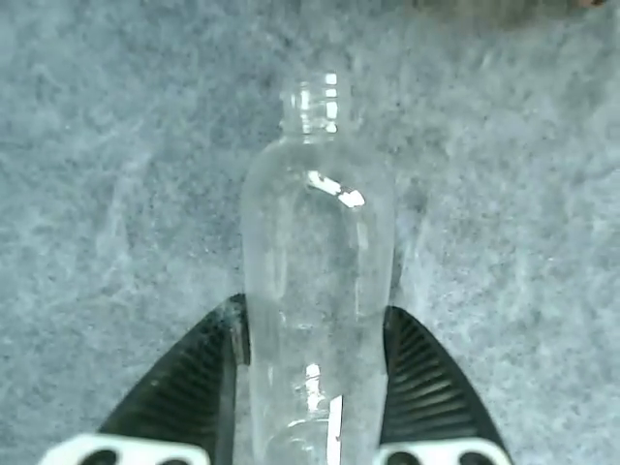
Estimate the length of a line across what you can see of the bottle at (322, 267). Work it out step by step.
Physical size ≈ 4.4 cm
Edges: (244, 267), (390, 267)
Size in the image = 390 - 244 = 146 px
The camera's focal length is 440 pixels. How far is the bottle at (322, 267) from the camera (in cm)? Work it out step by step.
Depth = focal length × physical size / size in the image = 440 × 4.4 / 146 = 13.3 cm
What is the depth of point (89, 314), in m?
0.14
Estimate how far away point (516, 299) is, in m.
0.14
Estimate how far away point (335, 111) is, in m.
0.12
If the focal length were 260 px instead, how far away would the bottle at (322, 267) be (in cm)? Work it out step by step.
Depth = focal length × physical size / size in the image = 260 × 4.4 / 146 = 7.8 cm
